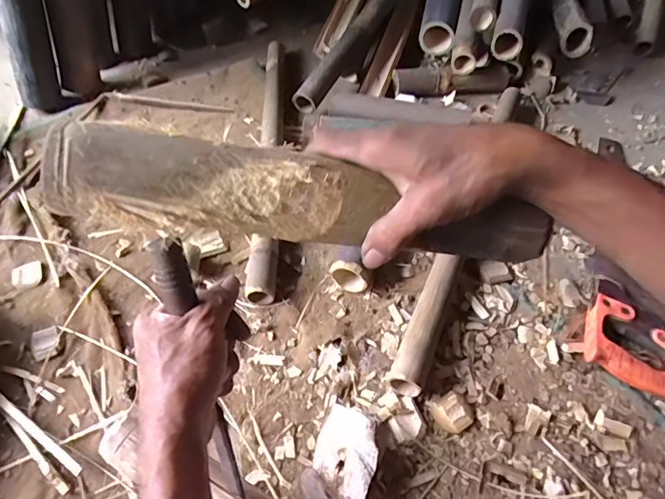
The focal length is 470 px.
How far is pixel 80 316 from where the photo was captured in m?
0.63

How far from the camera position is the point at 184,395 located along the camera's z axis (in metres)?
0.32

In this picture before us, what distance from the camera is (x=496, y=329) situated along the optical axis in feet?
2.09

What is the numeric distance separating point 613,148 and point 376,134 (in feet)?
2.40

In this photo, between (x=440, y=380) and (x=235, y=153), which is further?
(x=440, y=380)

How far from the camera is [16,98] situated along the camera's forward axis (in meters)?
0.89

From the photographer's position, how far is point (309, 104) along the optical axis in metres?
0.85

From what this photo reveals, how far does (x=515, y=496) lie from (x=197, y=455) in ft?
1.24

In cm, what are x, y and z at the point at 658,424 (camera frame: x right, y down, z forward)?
(39.3, 21.0, 56.9)

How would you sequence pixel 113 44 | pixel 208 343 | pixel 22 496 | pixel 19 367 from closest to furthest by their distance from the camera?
pixel 208 343 → pixel 22 496 → pixel 19 367 → pixel 113 44

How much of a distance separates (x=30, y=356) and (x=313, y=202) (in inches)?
19.38

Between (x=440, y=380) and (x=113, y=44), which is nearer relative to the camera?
(x=440, y=380)

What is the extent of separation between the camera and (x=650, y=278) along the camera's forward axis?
0.32 metres

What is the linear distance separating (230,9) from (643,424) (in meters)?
1.07

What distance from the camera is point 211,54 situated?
3.389 feet

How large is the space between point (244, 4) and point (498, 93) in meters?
0.52

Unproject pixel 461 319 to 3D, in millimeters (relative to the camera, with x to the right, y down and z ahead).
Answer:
(177, 95, 645)

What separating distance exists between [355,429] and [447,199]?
31.2 cm

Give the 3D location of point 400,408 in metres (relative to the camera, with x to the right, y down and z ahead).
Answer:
(0.082, 0.190, 0.567)

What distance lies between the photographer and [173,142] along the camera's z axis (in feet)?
1.04

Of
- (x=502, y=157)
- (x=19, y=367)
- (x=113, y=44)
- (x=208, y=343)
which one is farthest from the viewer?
(x=113, y=44)

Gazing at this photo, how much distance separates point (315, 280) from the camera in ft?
2.24

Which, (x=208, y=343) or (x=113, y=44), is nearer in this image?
(x=208, y=343)
